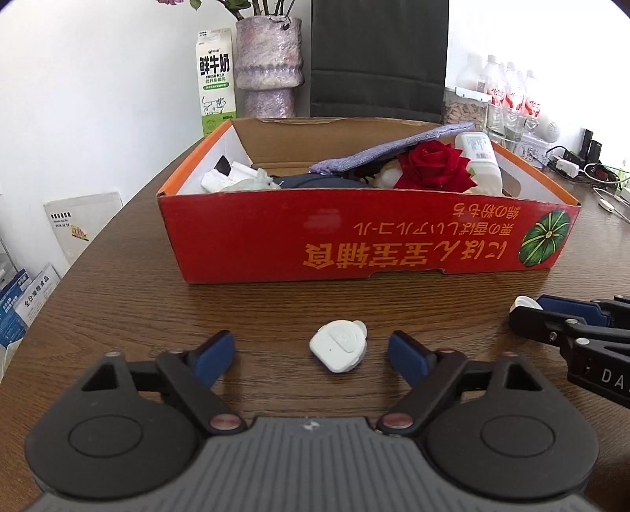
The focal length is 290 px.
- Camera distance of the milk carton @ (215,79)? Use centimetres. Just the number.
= 47.3
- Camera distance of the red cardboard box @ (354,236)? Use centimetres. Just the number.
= 17.9
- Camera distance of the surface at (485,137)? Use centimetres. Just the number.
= 25.2
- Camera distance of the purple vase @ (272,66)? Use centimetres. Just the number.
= 43.9
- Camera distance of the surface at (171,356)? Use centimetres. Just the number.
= 8.9
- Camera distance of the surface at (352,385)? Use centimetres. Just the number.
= 14.6
